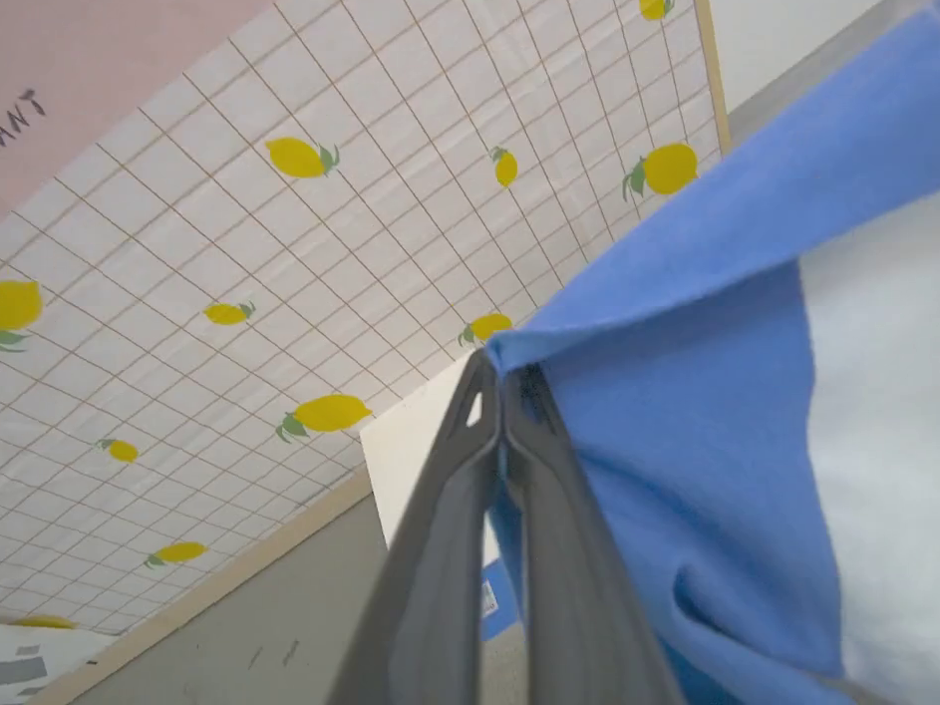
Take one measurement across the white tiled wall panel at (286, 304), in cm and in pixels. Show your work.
True size ≈ 47.2 cm
Edges: (127, 117), (380, 413)
Apparent size = √((380 − 127)² + (413 − 117)²) = 389 px
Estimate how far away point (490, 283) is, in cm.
68.6
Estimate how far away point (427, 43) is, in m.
0.48
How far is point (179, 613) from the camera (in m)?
0.85
